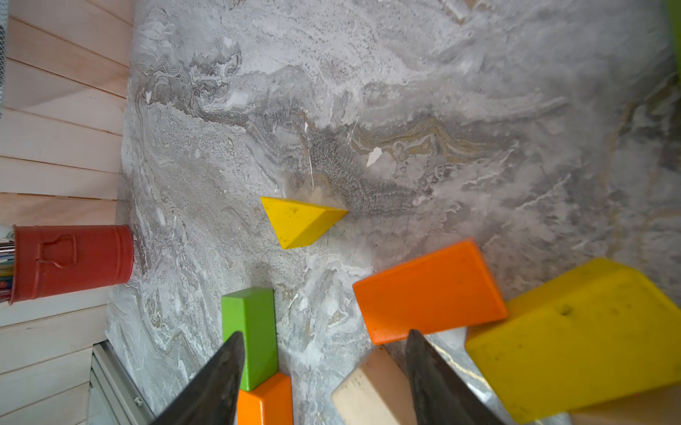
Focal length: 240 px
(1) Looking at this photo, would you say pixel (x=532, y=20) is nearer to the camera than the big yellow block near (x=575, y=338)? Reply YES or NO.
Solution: NO
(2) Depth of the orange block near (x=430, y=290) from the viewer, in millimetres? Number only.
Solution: 103
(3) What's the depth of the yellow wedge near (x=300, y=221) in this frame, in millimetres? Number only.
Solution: 145
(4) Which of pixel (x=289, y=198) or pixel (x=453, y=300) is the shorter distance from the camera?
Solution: pixel (x=453, y=300)
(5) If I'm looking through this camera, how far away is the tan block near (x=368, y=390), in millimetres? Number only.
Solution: 119
